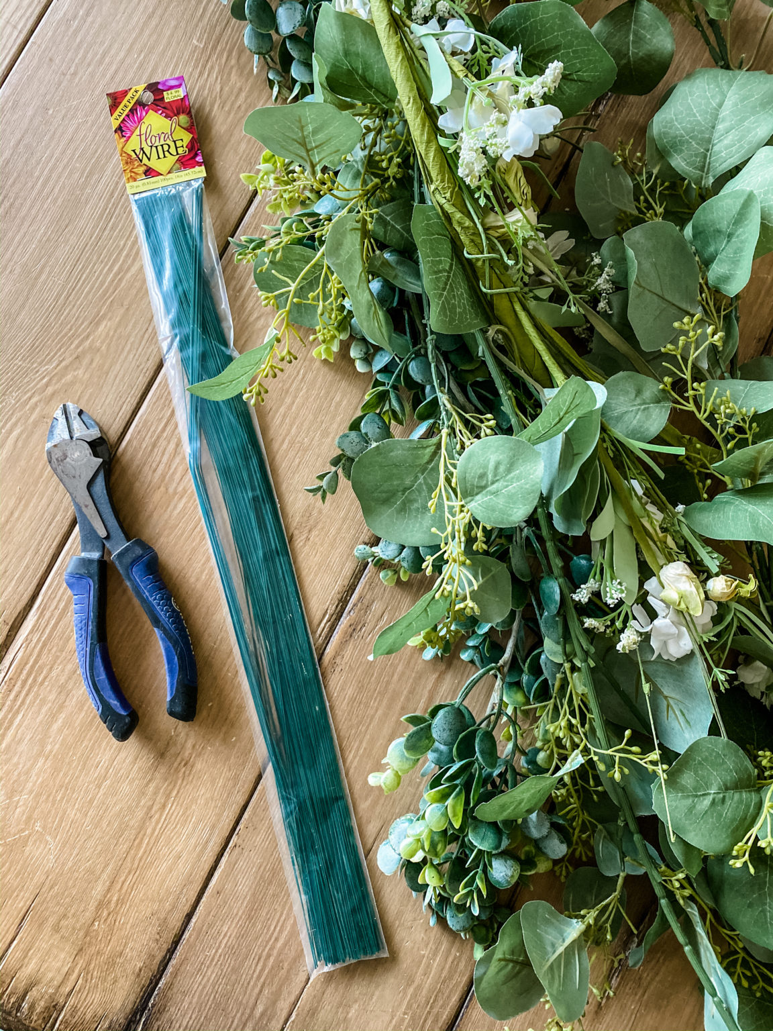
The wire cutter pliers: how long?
177 mm.
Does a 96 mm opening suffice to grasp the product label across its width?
Yep.
